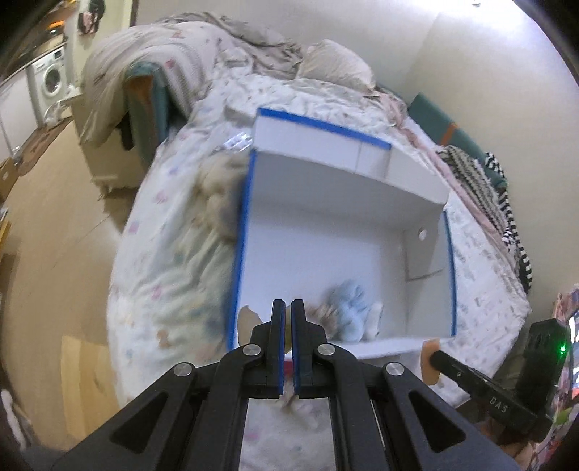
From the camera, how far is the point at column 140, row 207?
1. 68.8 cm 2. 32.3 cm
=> 2
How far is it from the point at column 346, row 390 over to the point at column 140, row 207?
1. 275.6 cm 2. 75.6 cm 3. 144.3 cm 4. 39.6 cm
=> 4
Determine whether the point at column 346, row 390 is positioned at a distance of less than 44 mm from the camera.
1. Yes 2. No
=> 2
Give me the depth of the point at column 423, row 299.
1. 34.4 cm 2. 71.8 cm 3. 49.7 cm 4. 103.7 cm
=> 1
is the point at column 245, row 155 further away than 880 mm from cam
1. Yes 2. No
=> 2
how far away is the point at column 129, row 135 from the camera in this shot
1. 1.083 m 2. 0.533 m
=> 2
